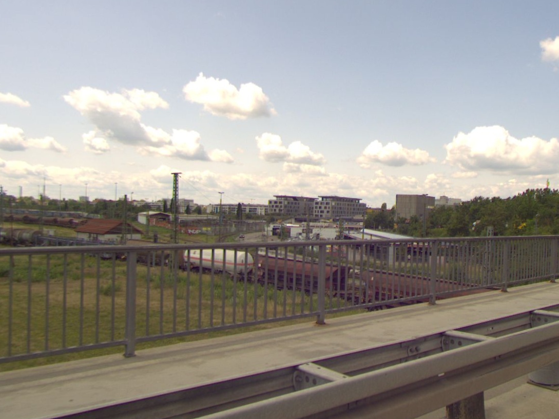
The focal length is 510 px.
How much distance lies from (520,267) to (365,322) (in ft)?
121

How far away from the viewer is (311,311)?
49266 mm

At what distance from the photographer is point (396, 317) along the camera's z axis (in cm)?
4502

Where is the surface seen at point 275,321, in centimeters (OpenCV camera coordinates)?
(-25, 971, 4579)

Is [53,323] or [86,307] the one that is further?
[86,307]

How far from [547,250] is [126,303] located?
156 feet

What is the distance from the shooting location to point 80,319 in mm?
44988

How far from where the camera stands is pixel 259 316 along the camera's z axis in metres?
47.0

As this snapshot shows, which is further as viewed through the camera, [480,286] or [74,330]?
[74,330]

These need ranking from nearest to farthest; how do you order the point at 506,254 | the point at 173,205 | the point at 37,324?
the point at 506,254 → the point at 37,324 → the point at 173,205

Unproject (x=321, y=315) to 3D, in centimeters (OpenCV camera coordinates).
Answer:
(404, 962, 4758)

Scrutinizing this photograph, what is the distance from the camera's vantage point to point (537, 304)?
767cm

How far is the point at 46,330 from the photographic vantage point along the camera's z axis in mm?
40801

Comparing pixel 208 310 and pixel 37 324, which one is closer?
pixel 37 324

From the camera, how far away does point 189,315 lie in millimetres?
47054

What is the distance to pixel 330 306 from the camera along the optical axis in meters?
50.0

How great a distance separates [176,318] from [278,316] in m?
9.10

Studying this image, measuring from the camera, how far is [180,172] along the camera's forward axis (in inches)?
2628

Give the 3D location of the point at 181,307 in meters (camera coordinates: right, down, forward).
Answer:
(-9.36, 9.21, 50.14)

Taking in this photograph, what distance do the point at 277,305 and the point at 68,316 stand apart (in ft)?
62.2

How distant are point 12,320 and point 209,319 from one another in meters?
16.0

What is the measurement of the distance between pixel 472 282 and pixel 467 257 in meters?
0.42

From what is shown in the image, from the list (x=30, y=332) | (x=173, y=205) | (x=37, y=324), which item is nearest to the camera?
(x=30, y=332)
